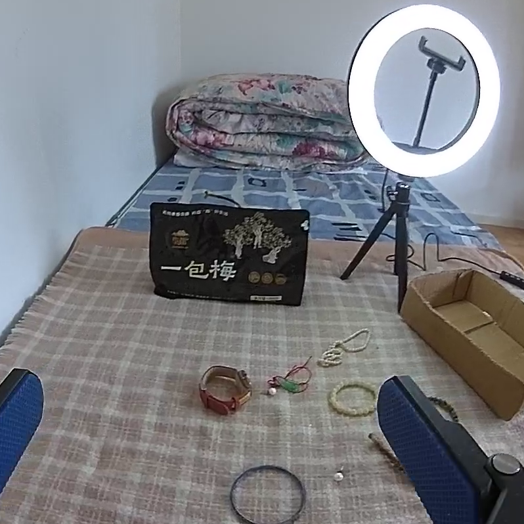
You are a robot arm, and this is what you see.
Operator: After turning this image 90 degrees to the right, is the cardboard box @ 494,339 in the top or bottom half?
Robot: bottom
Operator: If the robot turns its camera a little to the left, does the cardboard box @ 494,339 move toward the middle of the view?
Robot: no
